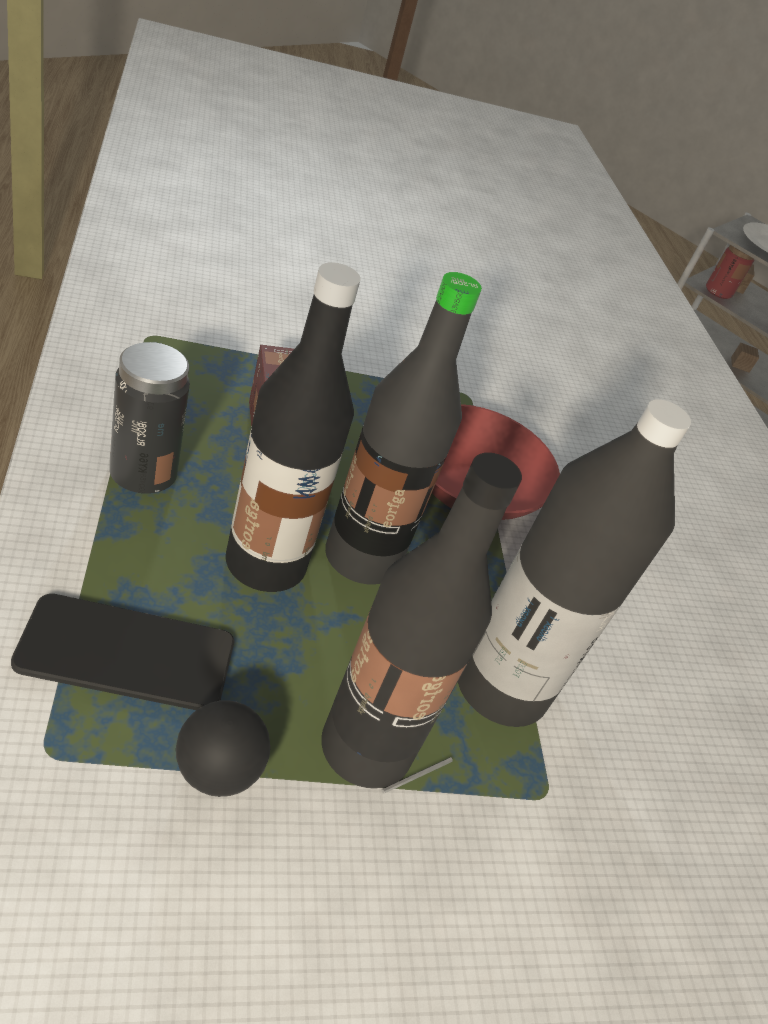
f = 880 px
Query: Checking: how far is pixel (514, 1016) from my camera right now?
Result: 58.7 cm
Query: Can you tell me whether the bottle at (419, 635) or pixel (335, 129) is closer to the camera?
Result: the bottle at (419, 635)
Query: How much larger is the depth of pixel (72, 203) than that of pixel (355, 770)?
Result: 215.7 cm
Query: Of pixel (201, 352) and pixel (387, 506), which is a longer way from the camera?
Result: pixel (201, 352)
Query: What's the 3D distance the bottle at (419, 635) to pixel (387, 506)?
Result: 22.1 cm
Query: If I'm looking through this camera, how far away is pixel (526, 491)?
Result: 96.0 cm
